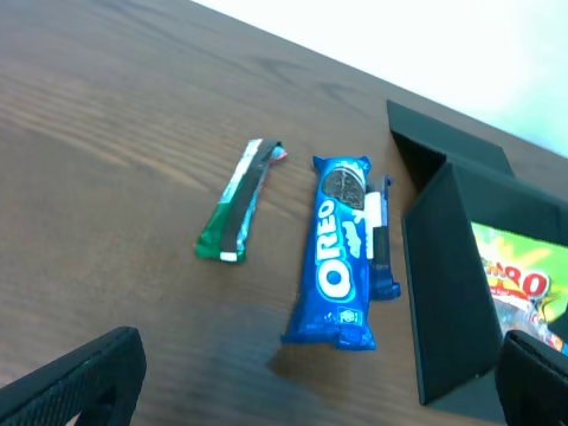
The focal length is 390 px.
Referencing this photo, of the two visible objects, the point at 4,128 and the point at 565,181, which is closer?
the point at 4,128

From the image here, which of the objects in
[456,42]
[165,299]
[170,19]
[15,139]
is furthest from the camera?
[456,42]

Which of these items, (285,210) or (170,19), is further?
(170,19)

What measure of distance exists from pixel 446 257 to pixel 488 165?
11.83 inches

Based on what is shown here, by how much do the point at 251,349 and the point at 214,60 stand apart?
13.66 inches

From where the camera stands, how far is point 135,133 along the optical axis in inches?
13.28

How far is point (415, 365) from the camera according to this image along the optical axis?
0.27 meters

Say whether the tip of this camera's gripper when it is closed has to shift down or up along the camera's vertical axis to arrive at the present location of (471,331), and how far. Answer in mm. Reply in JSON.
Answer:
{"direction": "down", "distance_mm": 41}

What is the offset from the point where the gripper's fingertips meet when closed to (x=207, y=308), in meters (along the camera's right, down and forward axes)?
(-0.056, 0.028, 0.158)

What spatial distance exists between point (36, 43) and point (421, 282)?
409mm

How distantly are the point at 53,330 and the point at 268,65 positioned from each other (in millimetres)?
391

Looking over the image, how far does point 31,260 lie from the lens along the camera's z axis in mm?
240

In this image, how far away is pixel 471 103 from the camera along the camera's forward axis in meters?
0.61

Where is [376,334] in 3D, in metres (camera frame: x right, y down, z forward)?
(0.069, 0.089, 0.278)

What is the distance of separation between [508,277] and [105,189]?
0.33m

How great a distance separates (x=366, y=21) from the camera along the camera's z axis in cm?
54.8

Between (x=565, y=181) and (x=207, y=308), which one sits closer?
(x=207, y=308)

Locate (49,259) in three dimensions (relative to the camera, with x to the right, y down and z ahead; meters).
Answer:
(-0.141, 0.028, 0.243)

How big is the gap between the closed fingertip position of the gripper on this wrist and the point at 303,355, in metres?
0.17

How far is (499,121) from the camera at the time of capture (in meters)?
0.62

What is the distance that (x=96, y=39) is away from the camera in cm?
41.2

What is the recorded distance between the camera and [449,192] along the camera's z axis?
0.31 meters

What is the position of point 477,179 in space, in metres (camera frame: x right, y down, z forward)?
(0.172, -0.030, 0.327)

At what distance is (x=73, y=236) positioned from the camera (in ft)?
0.85

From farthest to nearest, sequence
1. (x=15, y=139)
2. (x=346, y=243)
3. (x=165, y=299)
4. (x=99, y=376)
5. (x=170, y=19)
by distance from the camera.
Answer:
(x=170, y=19), (x=15, y=139), (x=346, y=243), (x=165, y=299), (x=99, y=376)

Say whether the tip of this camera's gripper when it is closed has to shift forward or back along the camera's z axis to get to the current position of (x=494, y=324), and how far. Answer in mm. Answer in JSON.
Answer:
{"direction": "forward", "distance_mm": 119}
